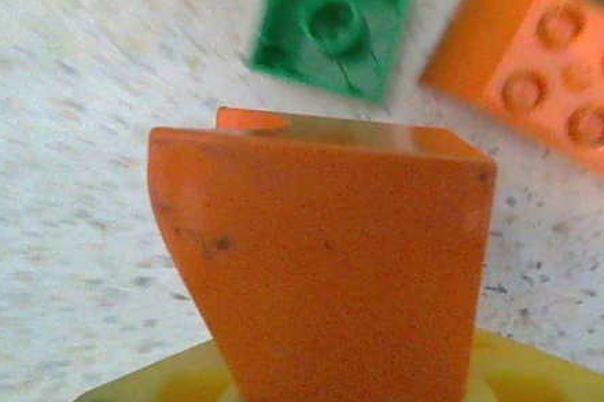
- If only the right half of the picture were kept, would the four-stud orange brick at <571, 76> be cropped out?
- No
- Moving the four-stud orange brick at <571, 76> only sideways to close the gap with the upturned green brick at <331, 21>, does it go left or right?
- Left
